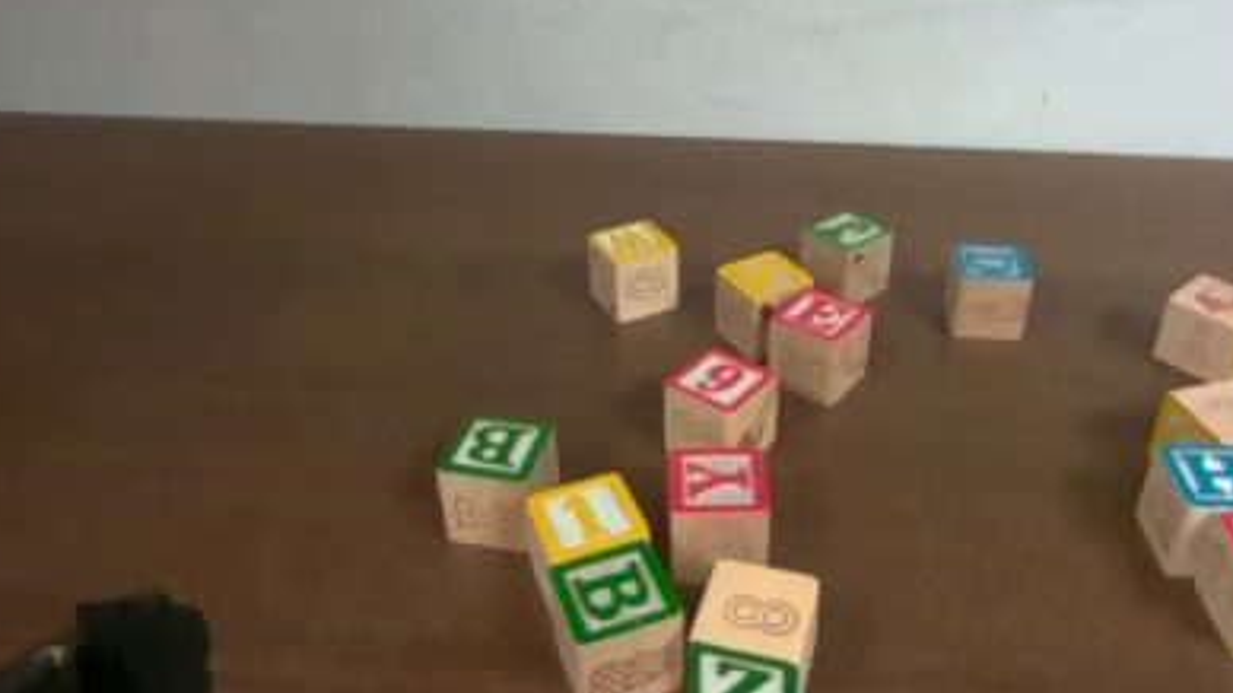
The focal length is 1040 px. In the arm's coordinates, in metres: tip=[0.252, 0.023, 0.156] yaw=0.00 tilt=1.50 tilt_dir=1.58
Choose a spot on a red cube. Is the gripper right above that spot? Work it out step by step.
Red cube: at (719, 510)
Where the gripper would land: below the picture
Offset right in the picture ≈ 0.003 m
Offset up in the picture ≈ 0.167 m
Picture right, in the arm's axes = (cos(yaw), sin(yaw)) = (cos(0.00), sin(0.00)) = (1.000, 0.000)
Picture up, in the arm's axes = (-sin(yaw), cos(yaw)) = (0.000, 1.000)
Move = offset right × picture right + offset up × picture up = 0.003 × (1.000, 0.000) + 0.167 × (0.000, 1.000) = (0.003, 0.167) m
New position = tip + move = (0.252, 0.023) + (0.003, 0.167) = (0.255, 0.190) m
Length of the move = √(0.003² + 0.167²) = 0.167 m
Lined up (within 0.02 m)? 0.167 ≥ 0.02, so no
